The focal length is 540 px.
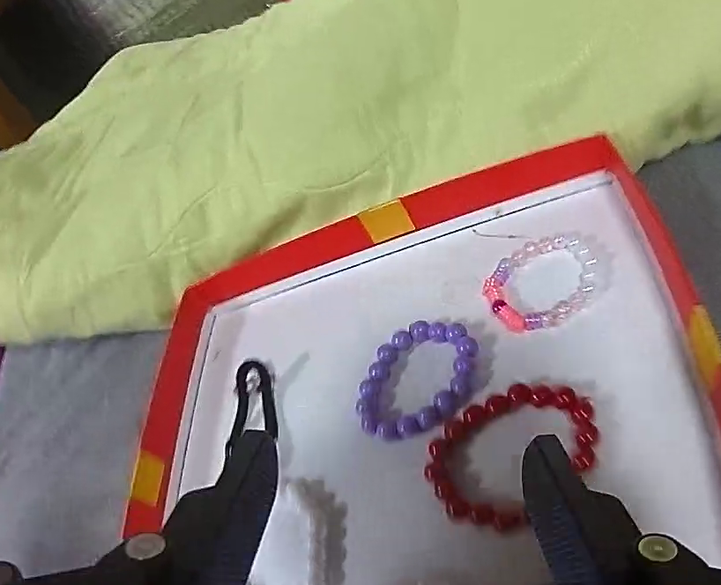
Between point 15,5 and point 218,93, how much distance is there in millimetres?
738

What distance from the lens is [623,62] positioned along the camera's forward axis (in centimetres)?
23.3

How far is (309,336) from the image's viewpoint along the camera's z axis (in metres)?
0.287

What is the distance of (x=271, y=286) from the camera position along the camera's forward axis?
12.83 inches

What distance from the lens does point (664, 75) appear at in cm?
22.2

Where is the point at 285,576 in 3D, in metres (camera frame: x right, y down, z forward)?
(-0.033, 0.119, 0.205)

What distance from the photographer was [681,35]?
0.702 feet

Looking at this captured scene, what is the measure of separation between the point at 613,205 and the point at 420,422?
13.7 centimetres

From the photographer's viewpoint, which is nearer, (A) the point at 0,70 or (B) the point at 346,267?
(B) the point at 346,267

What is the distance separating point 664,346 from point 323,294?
182 millimetres

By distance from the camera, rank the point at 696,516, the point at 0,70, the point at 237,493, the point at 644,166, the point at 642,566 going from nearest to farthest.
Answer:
the point at 642,566
the point at 237,493
the point at 696,516
the point at 644,166
the point at 0,70

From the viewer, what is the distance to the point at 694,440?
15.7 cm

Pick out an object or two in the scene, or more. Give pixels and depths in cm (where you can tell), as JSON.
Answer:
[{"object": "small ring", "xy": [253, 398]}, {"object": "purple bead bracelet", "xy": [420, 381]}, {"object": "white floor", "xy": [657, 399], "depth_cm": 17.4}]

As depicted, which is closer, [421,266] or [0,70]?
[421,266]

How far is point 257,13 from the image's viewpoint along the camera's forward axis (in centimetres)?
79.9

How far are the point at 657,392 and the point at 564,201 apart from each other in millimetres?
114

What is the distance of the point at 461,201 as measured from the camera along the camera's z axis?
0.273m

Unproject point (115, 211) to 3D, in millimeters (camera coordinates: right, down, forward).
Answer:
(-168, -56, 342)
